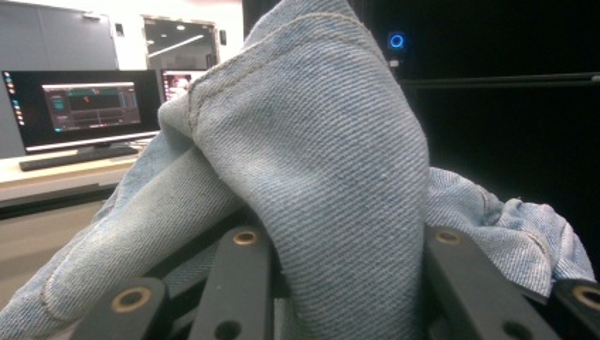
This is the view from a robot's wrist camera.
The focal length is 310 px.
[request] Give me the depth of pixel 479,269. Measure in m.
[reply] 0.063
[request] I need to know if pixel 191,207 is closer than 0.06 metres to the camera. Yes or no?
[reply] No.
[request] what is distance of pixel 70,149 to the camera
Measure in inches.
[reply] 56.2
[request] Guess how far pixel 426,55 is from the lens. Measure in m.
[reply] 1.145
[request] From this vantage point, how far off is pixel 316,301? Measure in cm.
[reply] 6.7
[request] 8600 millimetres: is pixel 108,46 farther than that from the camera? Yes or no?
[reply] No.
